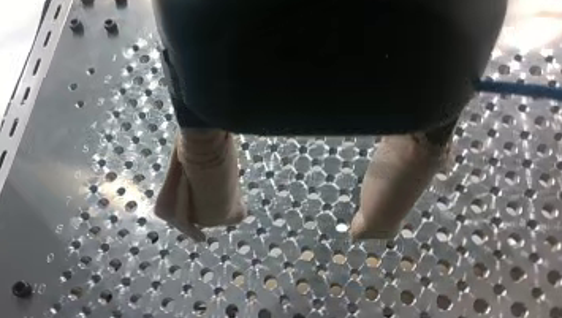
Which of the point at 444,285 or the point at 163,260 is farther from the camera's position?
the point at 163,260

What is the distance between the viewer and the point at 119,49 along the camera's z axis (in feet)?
1.25

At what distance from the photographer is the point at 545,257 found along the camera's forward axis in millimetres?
276

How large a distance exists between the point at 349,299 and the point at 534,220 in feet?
0.39

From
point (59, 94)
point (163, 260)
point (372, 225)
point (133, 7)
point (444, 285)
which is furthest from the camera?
point (133, 7)

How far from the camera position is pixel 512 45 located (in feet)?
1.12

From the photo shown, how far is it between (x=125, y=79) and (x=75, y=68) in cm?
4.4

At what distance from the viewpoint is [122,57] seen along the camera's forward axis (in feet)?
1.24

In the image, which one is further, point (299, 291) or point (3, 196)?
point (3, 196)

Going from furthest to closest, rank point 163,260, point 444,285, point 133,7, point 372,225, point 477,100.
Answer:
1. point 133,7
2. point 477,100
3. point 163,260
4. point 444,285
5. point 372,225

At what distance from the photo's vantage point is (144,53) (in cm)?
37.6

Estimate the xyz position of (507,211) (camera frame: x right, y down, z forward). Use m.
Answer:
(0.136, 0.032, 0.291)

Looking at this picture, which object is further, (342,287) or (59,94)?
(59,94)

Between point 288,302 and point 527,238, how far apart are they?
0.475 feet

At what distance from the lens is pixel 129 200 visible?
1.056ft

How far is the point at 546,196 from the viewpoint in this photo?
292mm

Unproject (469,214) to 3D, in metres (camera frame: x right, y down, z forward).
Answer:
(0.114, 0.034, 0.292)

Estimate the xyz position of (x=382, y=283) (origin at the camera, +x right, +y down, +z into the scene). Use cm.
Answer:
(5.9, 7.3, 27.9)

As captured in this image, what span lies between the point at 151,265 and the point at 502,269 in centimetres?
21.0

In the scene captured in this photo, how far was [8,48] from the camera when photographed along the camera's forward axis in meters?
0.71

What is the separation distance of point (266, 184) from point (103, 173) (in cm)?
11.5

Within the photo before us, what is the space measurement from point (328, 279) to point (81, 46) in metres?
0.27

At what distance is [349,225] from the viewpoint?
0.30 metres
